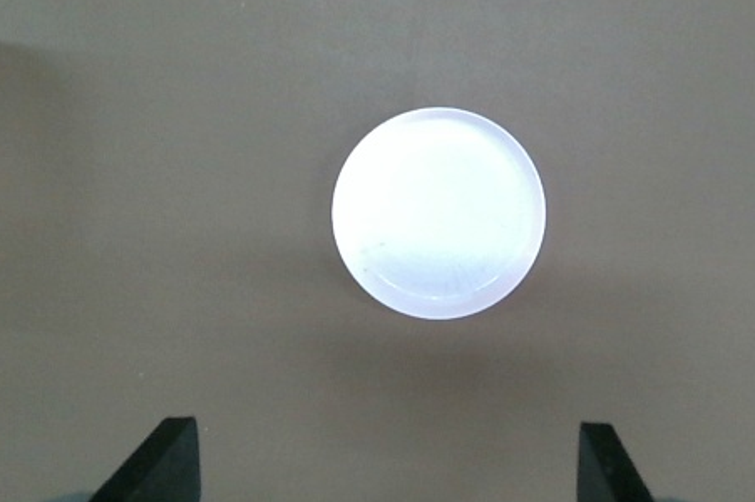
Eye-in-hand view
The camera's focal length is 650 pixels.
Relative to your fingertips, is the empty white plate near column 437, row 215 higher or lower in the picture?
Higher
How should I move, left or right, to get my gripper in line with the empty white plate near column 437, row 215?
Right
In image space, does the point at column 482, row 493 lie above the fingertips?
No
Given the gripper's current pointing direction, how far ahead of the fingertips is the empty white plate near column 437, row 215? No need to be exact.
16 inches
